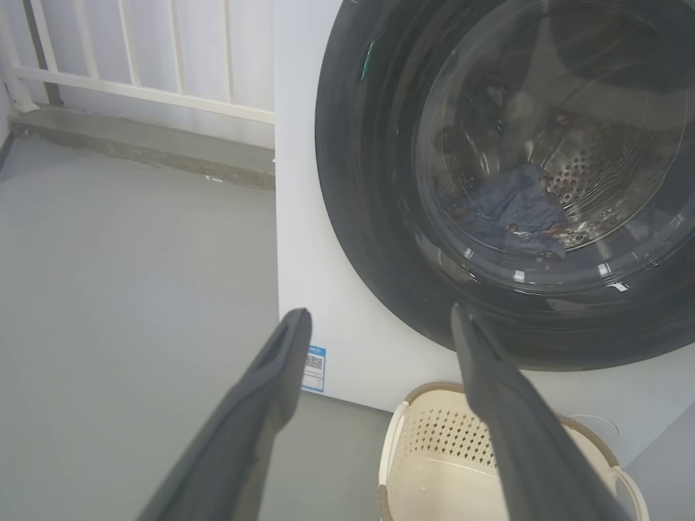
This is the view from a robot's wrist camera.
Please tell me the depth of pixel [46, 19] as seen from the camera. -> 4.5 feet
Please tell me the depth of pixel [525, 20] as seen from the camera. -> 1.0 feet
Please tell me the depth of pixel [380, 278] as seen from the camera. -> 1.4 feet
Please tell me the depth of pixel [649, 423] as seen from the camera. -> 1.5 feet
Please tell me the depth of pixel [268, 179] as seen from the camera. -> 4.3 feet
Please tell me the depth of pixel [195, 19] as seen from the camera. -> 4.0 feet
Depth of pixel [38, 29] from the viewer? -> 4.6 feet
